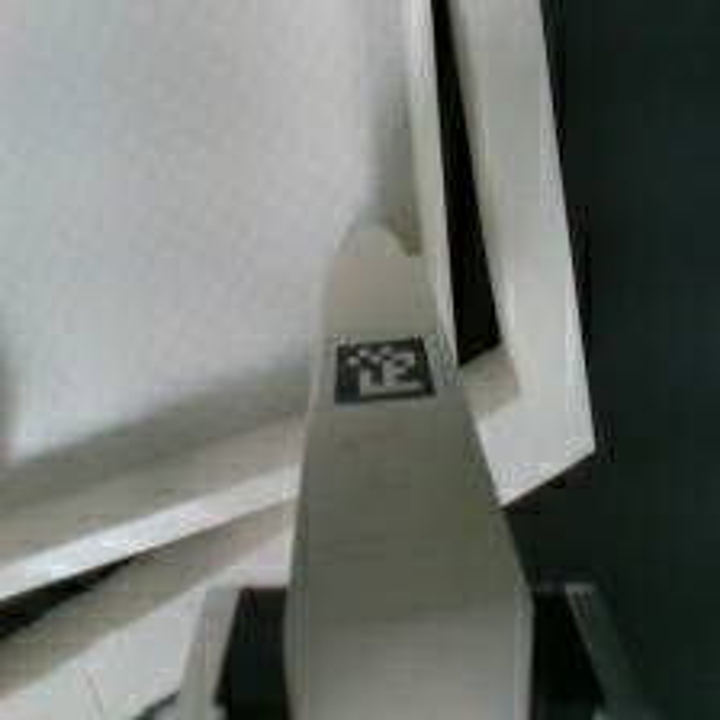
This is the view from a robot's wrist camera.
- What is the distance between the point at (441, 268) and the point at (567, 306), measured point to point? (in centimetres) A rough figure will do.
- 4 cm
- What is the depth value of the point at (441, 268)? (in centimetres) A rough figure will do.
- 17 cm
- What is the depth value of the point at (110, 316)? (in centimetres) A rough figure will do.
- 19 cm
- Is the point at (69, 605) less than 10 cm away from where the picture was taken?
- nope
- what is distance between the point at (120, 670) and the point at (396, 191)
(in centimetres) A rough figure will do.
- 14 cm
